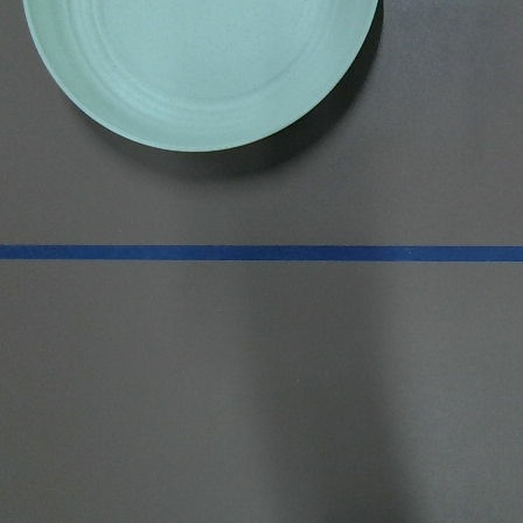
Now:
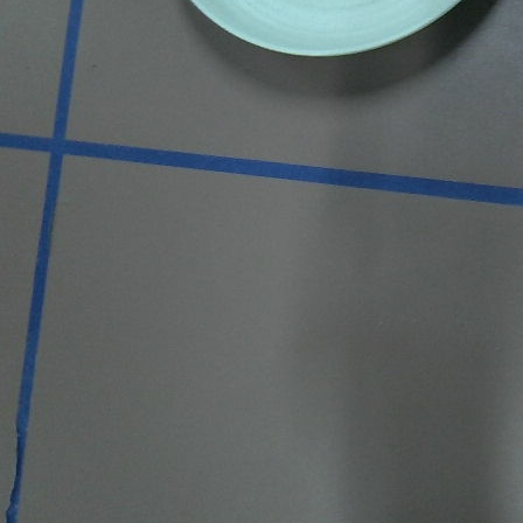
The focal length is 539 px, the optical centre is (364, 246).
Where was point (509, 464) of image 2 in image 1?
[424, 484]
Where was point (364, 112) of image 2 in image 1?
[257, 192]
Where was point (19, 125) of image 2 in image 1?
out of view
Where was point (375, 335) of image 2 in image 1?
[294, 390]
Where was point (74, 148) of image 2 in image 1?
out of view
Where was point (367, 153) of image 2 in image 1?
[264, 228]
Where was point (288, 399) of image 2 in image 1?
[224, 458]
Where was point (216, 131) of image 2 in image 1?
[122, 222]
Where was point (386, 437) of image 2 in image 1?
[316, 477]
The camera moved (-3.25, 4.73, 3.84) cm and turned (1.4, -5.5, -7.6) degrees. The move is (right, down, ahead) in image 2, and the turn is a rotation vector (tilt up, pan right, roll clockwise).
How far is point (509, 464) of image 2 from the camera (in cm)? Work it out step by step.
Same point in image 1: (424, 484)
Lens distortion: small
Corrected for the turn = (424, 484) rotated by (-1.4, 5.5, 7.6) degrees = (444, 513)
Shift in x = 444 − 509 = -65 px
Pixels from centre = 444 − 364 = 80 px
Depth = (focal length × move right − pixels from centre × move ahead) / shift = (539 × (-3.25) − 80 × 3.84) / (-65) = (-1751.75 − 307.2) / (-65) = -2058.95 / (-65) = 31.7 cm
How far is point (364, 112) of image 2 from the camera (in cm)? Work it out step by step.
Same point in image 1: (257, 192)
Lens distortion: small
Corrected for the turn = (257, 192) rotated by (-1.4, 5.5, 7.6) degrees = (317, 196)
Shift in y = 196 − 112 = 84 px
Pixels from centre = 196 − 246 = -50 px
Depth = (focal length × move down − pixels from centre × move ahead) / shift = (539 × 4.73 − (-50) × 3.84) / 84 = (2549.47 − (-192)) / 84 = 2741.47 / 84 = 32.6 cm
